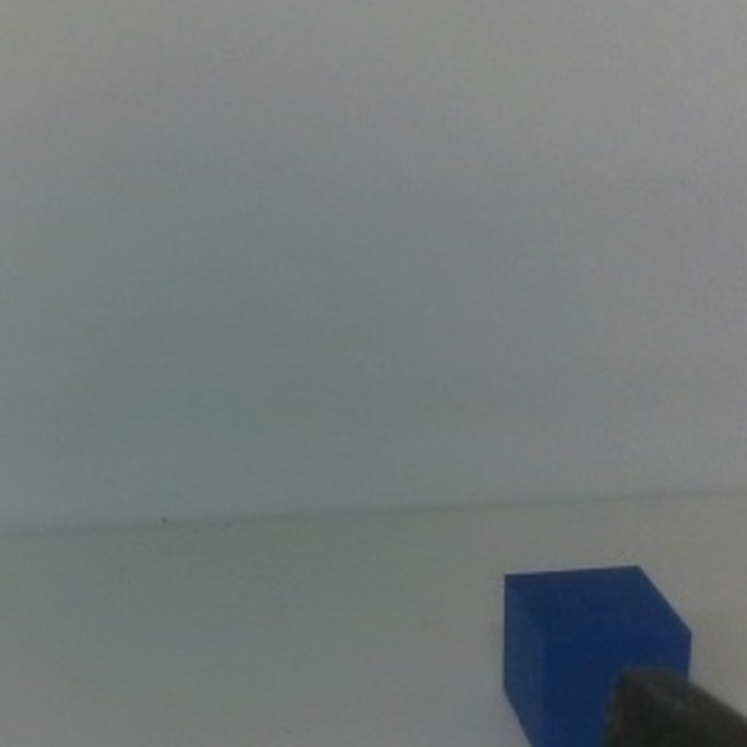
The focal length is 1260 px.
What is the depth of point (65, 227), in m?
0.613
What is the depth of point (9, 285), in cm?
62.5
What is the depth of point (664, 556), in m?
0.592
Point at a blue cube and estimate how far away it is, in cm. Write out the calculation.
Pixel: (595, 625)
Opposite edges: (507, 671), (690, 658)
Size in pixels = sqrt((690 - 507)**2 + (671 - 658)**2) = 183 px
Real size ~ 6.5 cm
Distance from the camera = focal length * real size / size in pixels = 1260 * 6.5 / 183 = 44.8 cm
